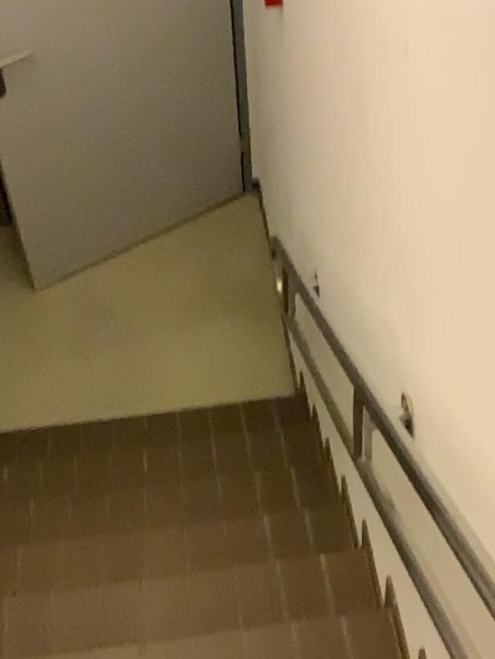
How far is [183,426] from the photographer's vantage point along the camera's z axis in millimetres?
4095

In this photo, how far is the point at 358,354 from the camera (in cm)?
277

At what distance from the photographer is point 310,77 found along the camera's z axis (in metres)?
3.00

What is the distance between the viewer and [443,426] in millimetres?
1910

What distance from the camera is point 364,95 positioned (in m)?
2.26

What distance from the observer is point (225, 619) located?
2.79 meters

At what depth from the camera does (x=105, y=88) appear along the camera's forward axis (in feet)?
14.5

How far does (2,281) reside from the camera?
4827 millimetres

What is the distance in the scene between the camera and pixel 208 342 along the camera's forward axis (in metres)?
4.53
